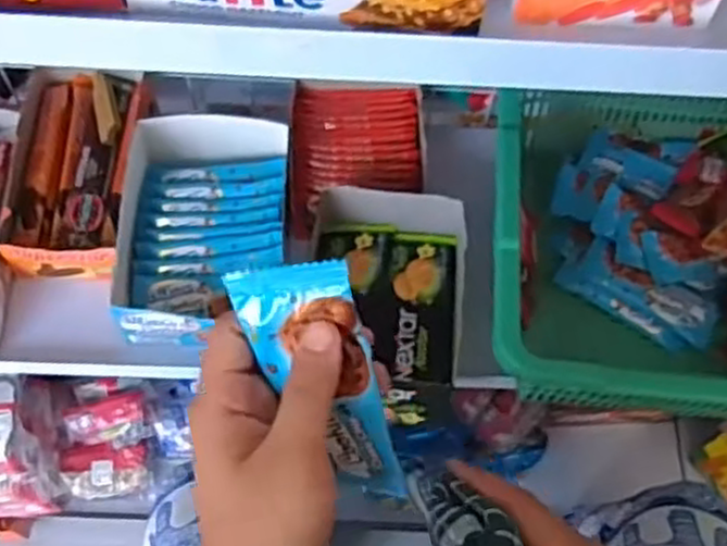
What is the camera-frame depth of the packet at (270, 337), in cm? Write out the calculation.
Opposite edges: (309, 263), (374, 494)
Physical size across the view ≈ 10.5 cm
Size in pixels = √((374 - 309)² + (494 - 263)²) = 240 px
Focal length ≈ 820 px
Distance = focal length · physical size / size in pixels = 820 · 10.5 / 240 = 35.9 cm
